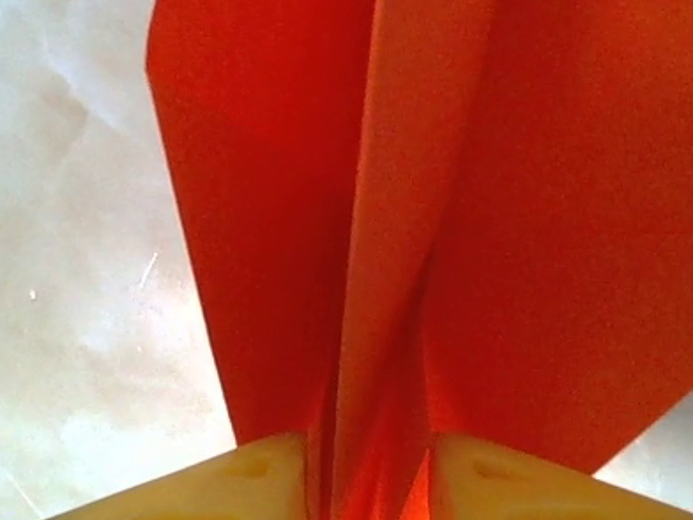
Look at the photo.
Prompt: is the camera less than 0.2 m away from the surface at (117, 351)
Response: Yes.

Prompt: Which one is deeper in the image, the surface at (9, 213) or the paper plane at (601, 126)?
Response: The surface at (9, 213).

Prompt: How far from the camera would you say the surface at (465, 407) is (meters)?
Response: 0.108 m.

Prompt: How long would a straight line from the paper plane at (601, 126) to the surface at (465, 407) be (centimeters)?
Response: 4.7 cm.

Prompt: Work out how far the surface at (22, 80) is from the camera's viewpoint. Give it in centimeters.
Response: 12.1 cm.

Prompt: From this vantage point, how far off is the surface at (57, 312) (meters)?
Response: 0.133 m.

